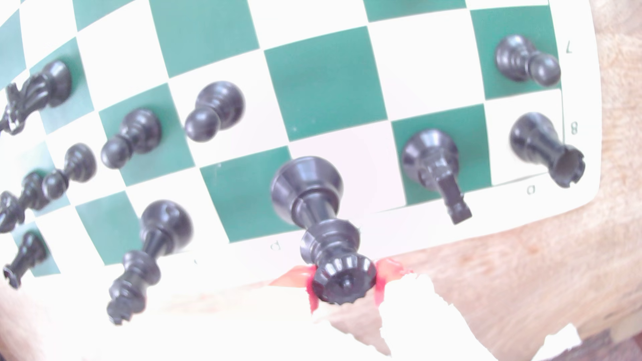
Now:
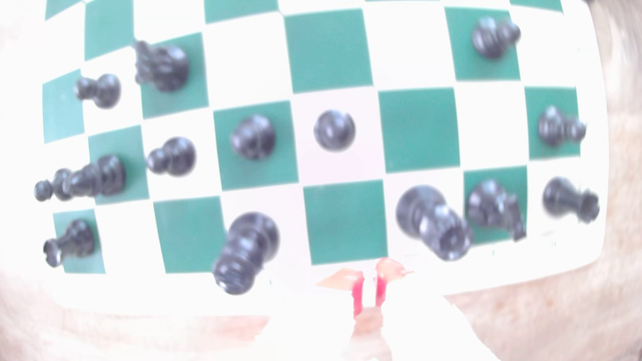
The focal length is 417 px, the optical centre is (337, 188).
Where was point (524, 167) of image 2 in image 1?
[479, 107]
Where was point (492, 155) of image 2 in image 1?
[429, 96]
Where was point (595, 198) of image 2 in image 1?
[577, 153]
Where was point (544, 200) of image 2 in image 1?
[512, 141]
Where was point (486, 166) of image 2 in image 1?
[424, 112]
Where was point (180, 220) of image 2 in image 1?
[101, 220]
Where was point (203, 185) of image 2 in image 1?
[109, 184]
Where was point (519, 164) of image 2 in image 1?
[472, 104]
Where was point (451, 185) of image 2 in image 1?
[377, 140]
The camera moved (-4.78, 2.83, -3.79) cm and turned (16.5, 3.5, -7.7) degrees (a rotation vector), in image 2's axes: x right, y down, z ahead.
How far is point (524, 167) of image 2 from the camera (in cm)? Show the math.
Same point in image 1: (479, 107)
Lens distortion: too large to triangulate
Depth ≈ 18.4 cm
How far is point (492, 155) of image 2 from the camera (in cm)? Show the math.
Same point in image 1: (429, 96)
Lens distortion: too large to triangulate
Depth ≈ 18.2 cm
